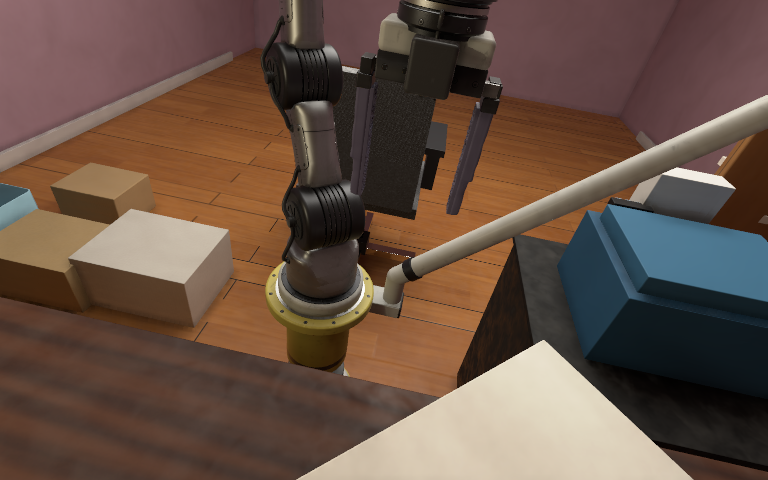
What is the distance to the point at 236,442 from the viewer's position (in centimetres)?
32.3

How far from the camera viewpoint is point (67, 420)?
319 millimetres

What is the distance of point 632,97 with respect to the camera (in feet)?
15.041

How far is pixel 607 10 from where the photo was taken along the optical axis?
420.4 centimetres

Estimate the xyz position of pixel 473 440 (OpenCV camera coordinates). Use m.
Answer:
(0.077, 0.173, 0.340)

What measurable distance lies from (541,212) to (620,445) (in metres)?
0.269

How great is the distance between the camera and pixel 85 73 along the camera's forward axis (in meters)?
2.658

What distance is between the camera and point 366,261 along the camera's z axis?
2052mm

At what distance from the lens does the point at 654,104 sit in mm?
4105

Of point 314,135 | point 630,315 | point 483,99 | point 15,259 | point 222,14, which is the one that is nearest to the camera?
point 483,99

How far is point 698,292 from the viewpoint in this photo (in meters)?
0.692

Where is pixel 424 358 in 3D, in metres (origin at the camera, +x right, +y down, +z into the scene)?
(0.167, 0.488, 1.625)

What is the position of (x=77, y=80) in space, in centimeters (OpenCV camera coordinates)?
(-202.9, -105.6, 260.9)

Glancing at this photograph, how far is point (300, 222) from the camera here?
0.516m

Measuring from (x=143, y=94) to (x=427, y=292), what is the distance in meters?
2.868

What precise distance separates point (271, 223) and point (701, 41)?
13.558ft

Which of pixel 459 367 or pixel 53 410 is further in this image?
pixel 459 367

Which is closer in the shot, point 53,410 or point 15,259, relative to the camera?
point 53,410

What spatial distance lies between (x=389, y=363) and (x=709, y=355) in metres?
1.062

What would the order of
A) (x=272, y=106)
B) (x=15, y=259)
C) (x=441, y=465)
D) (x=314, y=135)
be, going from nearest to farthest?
(x=441, y=465) → (x=314, y=135) → (x=15, y=259) → (x=272, y=106)

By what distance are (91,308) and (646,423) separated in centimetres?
187.3

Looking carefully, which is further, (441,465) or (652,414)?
(652,414)

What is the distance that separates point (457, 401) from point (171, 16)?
4097 mm
